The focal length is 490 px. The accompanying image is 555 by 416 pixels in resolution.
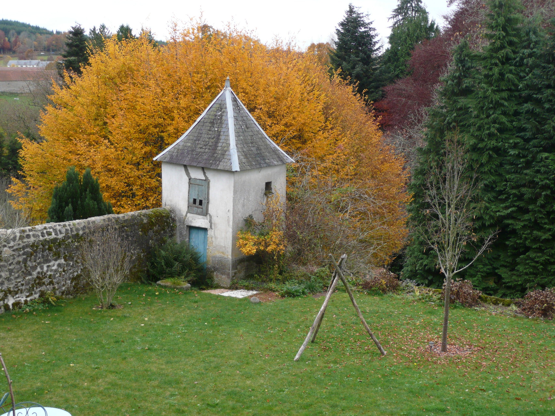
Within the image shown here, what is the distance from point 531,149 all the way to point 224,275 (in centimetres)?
1089

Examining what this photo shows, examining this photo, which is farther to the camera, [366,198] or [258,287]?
[366,198]

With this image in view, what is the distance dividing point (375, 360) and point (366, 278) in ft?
20.6

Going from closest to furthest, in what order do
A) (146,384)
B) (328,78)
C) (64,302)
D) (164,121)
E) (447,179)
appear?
(146,384) → (447,179) → (64,302) → (164,121) → (328,78)

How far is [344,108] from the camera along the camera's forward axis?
27547 mm

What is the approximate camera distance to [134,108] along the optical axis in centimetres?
2112

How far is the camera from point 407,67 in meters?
37.4

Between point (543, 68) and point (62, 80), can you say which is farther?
point (62, 80)

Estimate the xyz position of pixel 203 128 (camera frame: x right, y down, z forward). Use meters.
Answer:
(-2.58, -2.78, 17.14)

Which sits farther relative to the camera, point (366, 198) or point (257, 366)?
point (366, 198)

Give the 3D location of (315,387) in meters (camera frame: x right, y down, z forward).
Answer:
(0.68, 3.19, 8.68)

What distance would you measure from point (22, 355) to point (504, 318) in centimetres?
1136

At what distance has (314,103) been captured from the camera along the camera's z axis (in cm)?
2283

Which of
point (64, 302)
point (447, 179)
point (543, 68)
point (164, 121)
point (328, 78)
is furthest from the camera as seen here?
point (328, 78)

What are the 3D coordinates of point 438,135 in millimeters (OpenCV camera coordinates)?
(5908, -2676, 17984)

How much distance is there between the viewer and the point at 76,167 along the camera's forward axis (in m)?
21.8

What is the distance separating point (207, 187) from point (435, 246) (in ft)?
26.4

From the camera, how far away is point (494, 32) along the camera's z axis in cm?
1681

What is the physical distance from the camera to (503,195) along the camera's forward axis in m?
16.5

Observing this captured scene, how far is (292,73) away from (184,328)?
1445cm

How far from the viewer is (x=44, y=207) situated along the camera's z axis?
2347 centimetres

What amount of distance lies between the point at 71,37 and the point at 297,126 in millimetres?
21227

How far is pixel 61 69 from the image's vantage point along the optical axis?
3466 centimetres
